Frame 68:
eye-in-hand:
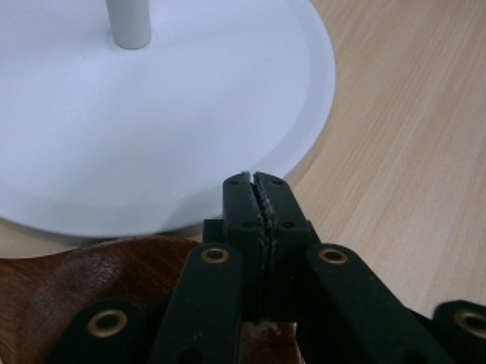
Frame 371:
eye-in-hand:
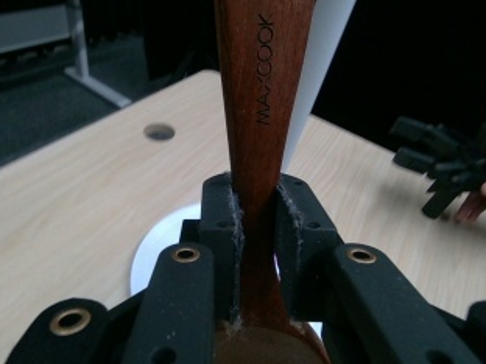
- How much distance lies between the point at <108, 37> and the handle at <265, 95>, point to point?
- 258.3 cm
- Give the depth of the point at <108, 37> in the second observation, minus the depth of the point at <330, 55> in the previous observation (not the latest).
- 209.6 cm
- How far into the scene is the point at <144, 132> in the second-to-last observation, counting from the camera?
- 14.4 cm
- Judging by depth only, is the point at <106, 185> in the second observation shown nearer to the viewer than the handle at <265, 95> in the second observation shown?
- no
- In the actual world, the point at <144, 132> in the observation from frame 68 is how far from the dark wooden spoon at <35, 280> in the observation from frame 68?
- 7.6 cm
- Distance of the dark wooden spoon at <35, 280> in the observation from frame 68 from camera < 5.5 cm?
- no
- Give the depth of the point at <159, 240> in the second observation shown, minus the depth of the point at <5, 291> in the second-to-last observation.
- 28.0 cm
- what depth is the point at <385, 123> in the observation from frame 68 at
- 18.0 cm
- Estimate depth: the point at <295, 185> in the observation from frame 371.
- 9.9 cm
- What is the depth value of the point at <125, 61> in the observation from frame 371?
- 211.4 cm
